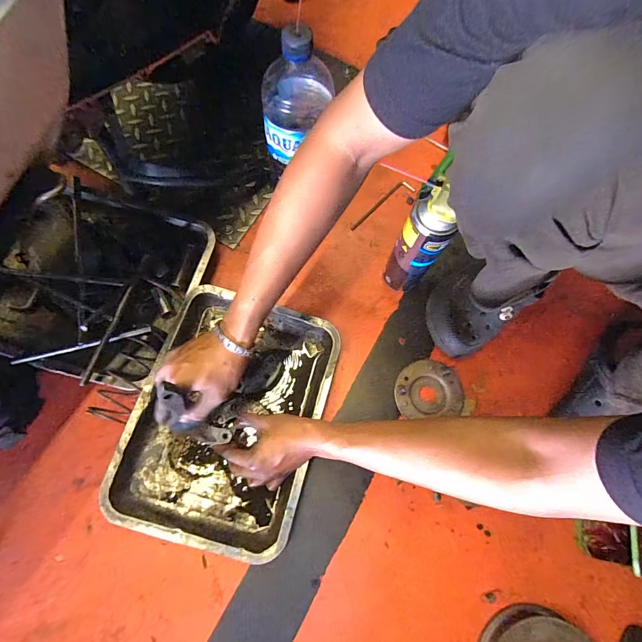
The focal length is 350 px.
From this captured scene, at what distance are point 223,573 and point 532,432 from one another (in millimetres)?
451

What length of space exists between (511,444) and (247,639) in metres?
0.45

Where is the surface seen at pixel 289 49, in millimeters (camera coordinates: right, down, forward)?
(-31, -273, 350)

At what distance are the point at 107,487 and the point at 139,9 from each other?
0.64 metres

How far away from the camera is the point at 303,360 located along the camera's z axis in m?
0.57

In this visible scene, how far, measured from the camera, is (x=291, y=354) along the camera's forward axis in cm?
56.9

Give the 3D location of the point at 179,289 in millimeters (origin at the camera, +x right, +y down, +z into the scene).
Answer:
(-238, -54, 584)

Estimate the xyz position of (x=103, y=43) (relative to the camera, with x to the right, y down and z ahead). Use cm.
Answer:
(-31.6, -40.3, 50.5)

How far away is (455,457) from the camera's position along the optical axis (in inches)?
13.33

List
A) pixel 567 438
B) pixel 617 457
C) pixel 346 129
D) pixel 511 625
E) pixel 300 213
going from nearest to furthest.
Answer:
pixel 617 457, pixel 567 438, pixel 346 129, pixel 300 213, pixel 511 625

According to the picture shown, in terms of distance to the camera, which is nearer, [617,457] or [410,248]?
[617,457]

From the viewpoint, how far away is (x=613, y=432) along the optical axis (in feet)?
0.83

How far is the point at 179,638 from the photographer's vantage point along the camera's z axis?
46.5 cm

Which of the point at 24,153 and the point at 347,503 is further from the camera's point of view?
the point at 347,503

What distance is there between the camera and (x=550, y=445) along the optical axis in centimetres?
29.5

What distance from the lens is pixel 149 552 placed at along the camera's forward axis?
19.65 inches

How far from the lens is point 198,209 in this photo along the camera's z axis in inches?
25.32

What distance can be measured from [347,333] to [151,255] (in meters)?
0.35

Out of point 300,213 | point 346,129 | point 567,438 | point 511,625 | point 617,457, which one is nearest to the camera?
point 617,457

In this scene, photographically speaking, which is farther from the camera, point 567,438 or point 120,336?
point 120,336

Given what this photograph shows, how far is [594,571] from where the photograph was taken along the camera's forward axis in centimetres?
50.8

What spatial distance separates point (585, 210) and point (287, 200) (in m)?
0.25

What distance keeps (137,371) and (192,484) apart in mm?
192
